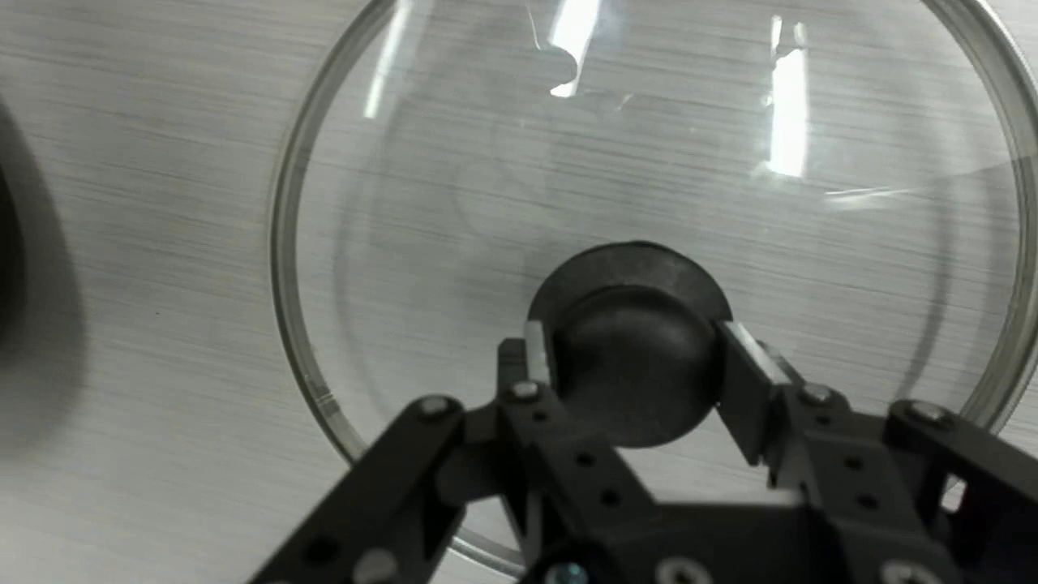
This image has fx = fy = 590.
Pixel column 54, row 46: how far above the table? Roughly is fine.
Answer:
0 inches
